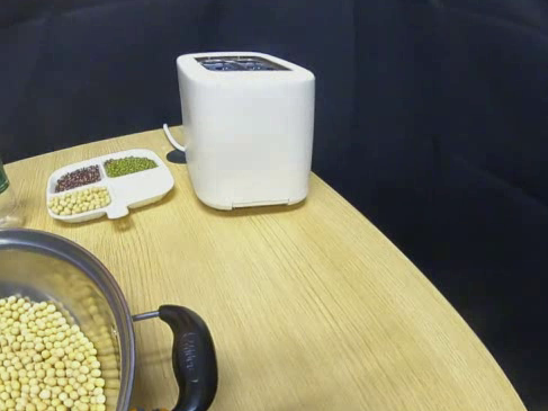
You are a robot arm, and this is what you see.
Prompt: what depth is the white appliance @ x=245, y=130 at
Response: The camera is 334 millimetres from the white appliance @ x=245, y=130.

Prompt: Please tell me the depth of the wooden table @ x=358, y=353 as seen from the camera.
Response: It's roughly 237 millimetres from the lens.

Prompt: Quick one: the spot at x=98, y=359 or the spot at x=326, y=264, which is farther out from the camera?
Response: The farther one is the spot at x=326, y=264.

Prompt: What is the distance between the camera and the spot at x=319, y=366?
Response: Roughly 224 millimetres from the viewpoint.

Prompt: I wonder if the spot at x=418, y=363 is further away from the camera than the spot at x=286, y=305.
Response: nope

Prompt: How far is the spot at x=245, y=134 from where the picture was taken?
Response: Estimated at 337 millimetres.

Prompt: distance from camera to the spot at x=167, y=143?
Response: The camera is 573 millimetres from the spot at x=167, y=143.

